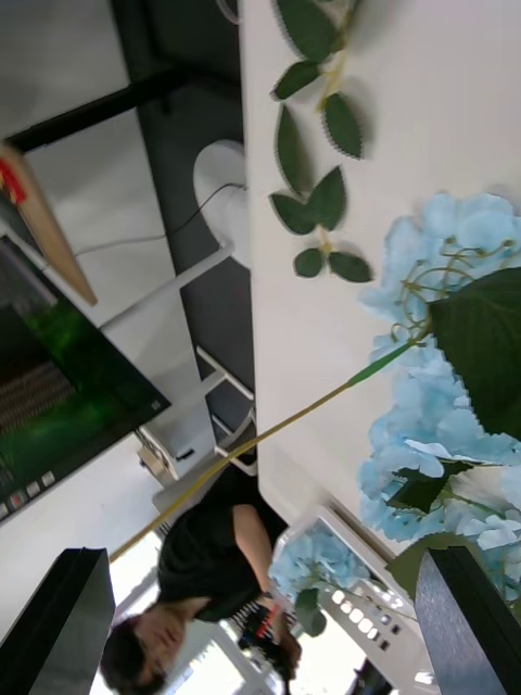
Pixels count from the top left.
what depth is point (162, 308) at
about 2.725 m
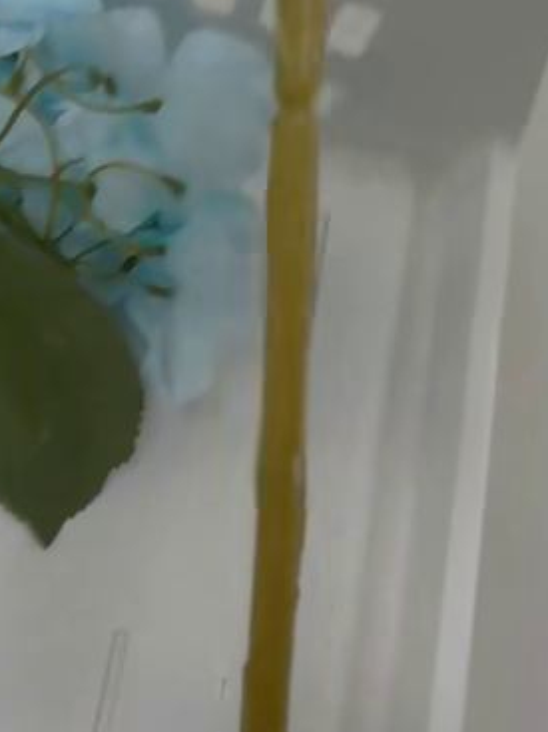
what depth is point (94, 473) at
about 0.271 m
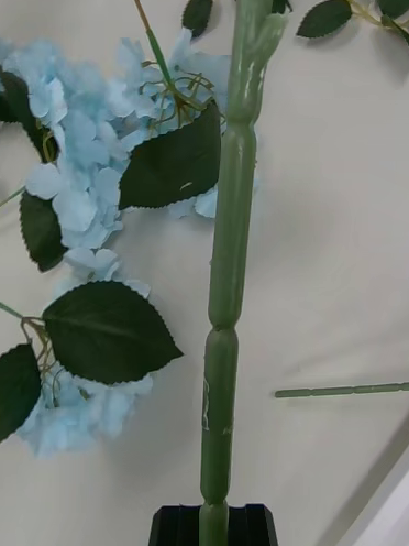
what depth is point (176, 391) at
about 0.379 m
